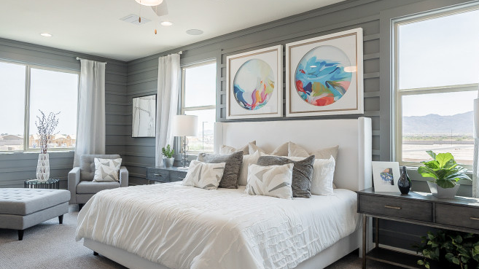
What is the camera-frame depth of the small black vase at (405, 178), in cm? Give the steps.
Opposite edges: (404, 166), (404, 194)
True size parallel to the image plane ≈ 25.3 cm
Apparent size = 194 − 166 = 28 px
Focal length ≈ 340 px
Depth = focal length × true size ÷ apparent size = 340 × 25.3 ÷ 28 = 307.2 cm
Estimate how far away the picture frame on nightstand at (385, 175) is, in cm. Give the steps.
Opposite edges: (385, 161), (385, 192)
True size parallel to the image plane ≈ 28.8 cm
Apparent size = 192 − 161 = 31 px
Depth = focal length × true size ÷ apparent size = 340 × 28.8 ÷ 31 = 315.9 cm
